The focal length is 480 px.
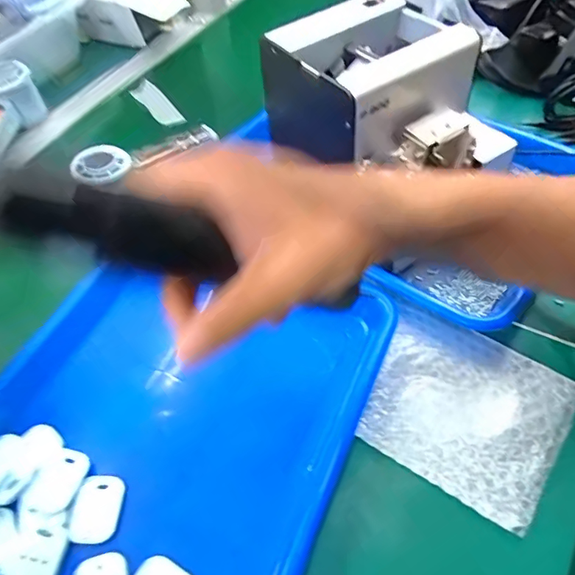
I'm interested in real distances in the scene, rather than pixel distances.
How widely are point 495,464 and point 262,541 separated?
15.6cm

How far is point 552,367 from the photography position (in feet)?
1.152

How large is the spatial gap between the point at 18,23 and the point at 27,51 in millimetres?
92

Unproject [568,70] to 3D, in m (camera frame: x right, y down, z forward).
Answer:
(0.309, -0.239, 0.534)

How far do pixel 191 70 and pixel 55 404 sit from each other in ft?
2.058

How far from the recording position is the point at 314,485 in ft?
1.003

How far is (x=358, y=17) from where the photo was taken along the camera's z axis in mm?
406

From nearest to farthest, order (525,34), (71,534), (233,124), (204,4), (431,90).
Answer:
(71,534) → (431,90) → (525,34) → (204,4) → (233,124)

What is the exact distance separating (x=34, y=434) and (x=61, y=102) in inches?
18.29

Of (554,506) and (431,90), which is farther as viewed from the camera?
(431,90)

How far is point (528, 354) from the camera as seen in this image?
0.361 meters

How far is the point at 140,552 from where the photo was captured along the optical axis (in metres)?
0.284

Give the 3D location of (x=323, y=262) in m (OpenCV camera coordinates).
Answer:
(0.015, -0.010, 0.201)

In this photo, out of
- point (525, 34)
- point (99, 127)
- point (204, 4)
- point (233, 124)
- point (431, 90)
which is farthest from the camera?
point (233, 124)

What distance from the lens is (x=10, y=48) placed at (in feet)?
1.905

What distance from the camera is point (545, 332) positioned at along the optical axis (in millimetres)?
369

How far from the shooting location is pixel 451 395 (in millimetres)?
342

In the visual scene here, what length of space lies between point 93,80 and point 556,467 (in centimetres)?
67.2

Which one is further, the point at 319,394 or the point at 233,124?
the point at 233,124

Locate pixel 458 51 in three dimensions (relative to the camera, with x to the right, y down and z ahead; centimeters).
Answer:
(12.6, -17.5, 35.8)

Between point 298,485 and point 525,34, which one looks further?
point 525,34

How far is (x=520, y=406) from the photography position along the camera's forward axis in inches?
12.84

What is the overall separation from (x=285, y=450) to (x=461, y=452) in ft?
0.380
